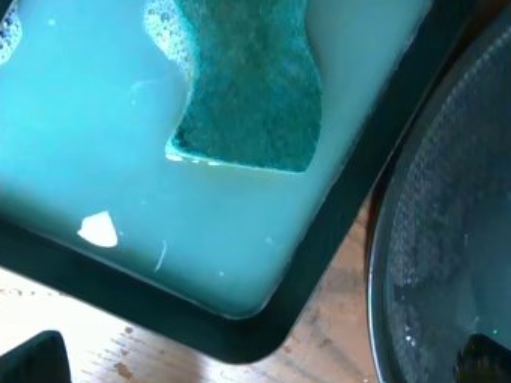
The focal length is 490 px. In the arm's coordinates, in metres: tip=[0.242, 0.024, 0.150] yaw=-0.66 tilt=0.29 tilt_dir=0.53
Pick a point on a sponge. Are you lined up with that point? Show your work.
Sponge: pixel (247, 51)
Spot straight below the gripper: (227, 195)
Error right in the picture ≈ 0.009 m
Error up in the picture ≈ 0.069 m
Picture right, in the arm's axes = (cos(yaw), sin(yaw)) = (cos(-0.66), sin(-0.66)) = (0.790, -0.613)
Picture up, in the arm's axes = (-sin(yaw), cos(yaw)) = (0.613, 0.790)
Move = error right * picture right + error up * picture up = 0.009 * (0.790, -0.613) + 0.069 * (0.613, 0.790) = (0.049, 0.049) m
Goal = tip + move = (0.242, 0.024) + (0.049, 0.049) = (0.291, 0.073) m
Length of the move = sqrt(0.049^2 + 0.049^2) = 0.069 m
Lined up (within 0.02 m)? 0.069 >= 0.02, so no
